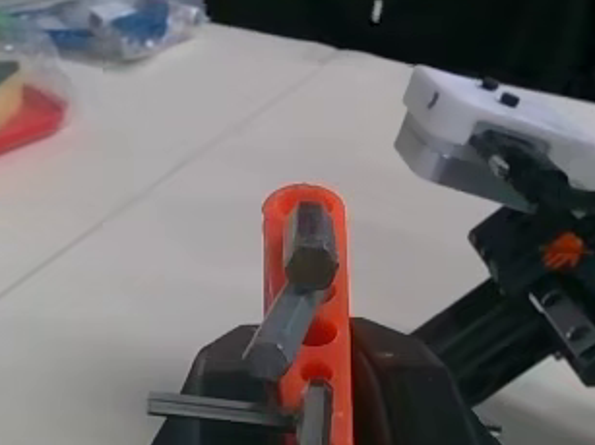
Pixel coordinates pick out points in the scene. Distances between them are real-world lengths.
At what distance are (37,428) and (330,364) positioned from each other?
19.9 cm

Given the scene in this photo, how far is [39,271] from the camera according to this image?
0.34 meters

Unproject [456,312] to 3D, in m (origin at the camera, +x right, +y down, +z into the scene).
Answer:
(0.049, 0.029, 0.244)

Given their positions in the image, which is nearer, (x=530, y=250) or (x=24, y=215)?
(x=530, y=250)

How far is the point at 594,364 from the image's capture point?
221mm

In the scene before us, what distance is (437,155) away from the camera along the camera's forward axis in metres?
0.22

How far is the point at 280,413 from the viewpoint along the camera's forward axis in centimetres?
7.2

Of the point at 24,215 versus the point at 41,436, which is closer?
the point at 41,436

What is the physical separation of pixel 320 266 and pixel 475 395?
182 mm

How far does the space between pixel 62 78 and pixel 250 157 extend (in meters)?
0.18

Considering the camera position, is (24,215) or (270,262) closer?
(270,262)

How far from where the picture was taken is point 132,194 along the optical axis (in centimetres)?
41.2

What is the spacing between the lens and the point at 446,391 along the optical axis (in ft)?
0.25

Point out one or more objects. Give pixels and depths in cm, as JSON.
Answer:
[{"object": "orange-red hex key holder", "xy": [303, 324], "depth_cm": 7.6}]

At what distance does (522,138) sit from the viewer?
0.22 meters

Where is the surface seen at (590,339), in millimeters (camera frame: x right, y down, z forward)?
(82, 33, 221)

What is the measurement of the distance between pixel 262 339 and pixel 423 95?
160 mm

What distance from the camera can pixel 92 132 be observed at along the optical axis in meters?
0.48
